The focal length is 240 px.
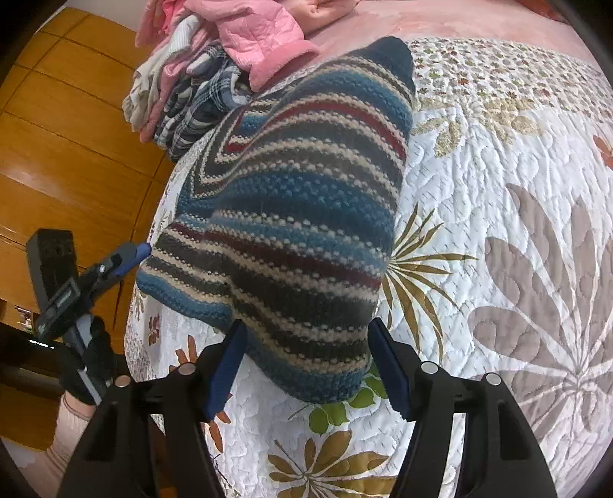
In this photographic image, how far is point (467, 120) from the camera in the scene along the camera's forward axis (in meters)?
0.138

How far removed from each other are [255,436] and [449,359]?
7.29 inches

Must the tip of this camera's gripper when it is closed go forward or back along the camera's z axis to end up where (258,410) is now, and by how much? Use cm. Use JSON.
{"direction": "forward", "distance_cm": 5.5}

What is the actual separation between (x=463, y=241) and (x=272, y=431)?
21.6 cm

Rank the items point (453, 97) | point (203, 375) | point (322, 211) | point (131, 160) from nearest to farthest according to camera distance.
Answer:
point (203, 375)
point (322, 211)
point (453, 97)
point (131, 160)

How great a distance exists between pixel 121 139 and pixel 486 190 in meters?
1.904

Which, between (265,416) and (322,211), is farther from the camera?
(265,416)

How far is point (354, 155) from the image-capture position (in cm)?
10.8

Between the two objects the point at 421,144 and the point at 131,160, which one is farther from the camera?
the point at 131,160

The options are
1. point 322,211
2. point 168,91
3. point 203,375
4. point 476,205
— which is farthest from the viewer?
point 168,91

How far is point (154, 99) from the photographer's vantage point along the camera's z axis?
1.325 feet

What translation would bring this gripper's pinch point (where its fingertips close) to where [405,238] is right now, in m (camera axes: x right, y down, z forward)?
(0.069, -0.052, 0.025)

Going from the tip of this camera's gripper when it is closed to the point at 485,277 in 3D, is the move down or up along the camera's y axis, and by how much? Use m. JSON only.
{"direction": "up", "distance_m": 0.026}

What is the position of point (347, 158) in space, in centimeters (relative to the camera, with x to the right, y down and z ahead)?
(2.0, -5.0, 10.7)

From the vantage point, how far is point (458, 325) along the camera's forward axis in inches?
4.63

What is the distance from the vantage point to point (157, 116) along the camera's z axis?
1.548 ft

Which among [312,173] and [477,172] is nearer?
[312,173]

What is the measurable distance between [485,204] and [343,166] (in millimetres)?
107

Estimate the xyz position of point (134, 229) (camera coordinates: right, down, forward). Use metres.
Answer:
(-1.182, -0.212, 1.299)

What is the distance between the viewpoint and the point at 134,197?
127.6 cm

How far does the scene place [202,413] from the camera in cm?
6.1

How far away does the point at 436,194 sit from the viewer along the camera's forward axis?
0.147 meters

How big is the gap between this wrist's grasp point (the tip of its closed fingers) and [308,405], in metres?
0.083

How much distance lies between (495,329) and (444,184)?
10.7cm

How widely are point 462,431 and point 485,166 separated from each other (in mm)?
178

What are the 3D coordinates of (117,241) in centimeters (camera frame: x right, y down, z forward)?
(-126.5, -12.4, 120.1)

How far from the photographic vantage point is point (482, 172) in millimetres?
126
